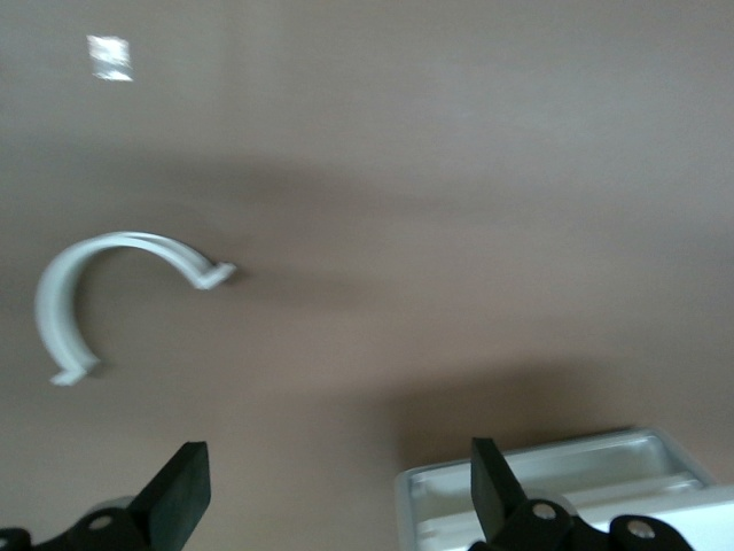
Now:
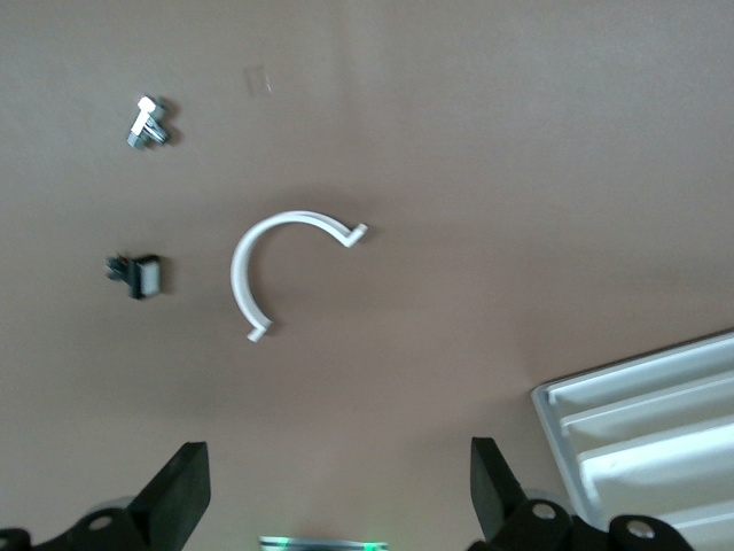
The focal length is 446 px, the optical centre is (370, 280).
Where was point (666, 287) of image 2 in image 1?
[550, 383]
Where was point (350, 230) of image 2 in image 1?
[211, 266]
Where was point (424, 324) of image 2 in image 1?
[288, 388]
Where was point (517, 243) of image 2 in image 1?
[405, 314]
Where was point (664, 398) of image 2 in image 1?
hidden
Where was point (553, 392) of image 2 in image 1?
[420, 479]
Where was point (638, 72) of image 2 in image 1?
[557, 155]
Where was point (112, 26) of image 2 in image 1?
out of view
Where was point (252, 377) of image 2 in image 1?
[63, 424]
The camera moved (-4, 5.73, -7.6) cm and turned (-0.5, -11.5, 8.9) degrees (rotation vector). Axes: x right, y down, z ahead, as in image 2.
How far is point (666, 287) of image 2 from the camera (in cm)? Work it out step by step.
In image 1: (550, 383)
Lens distortion: small
Corrected for the turn = (550, 383) rotated by (0.5, 11.5, -8.9) degrees = (680, 351)
Parallax in y = 351 - 287 = 64 px
Pixels from centre = 351 - 280 = 71 px
Depth = (focal length * move down - pixels from centre * move ahead) / parallax = (446 * 5.73 - 71 * (-7.6)) / 64 = (2555.58 - (-539.6)) / 64 = 3095.18 / 64 = 48.4 cm
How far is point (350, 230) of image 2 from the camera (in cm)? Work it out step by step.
In image 1: (211, 266)
Lens distortion: small
Corrected for the turn = (211, 266) rotated by (0.5, 11.5, -8.9) degrees = (305, 280)
Parallax in y = 280 - 230 = 50 px
Pixels from centre = 280 - 280 = 0 px
Depth = (focal length * move down - pixels from centre * move ahead) / parallax = (446 * 5.73 - 0 * (-7.6)) / 50 = (2555.58 - 0) / 50 = 2555.58 / 50 = 51.1 cm
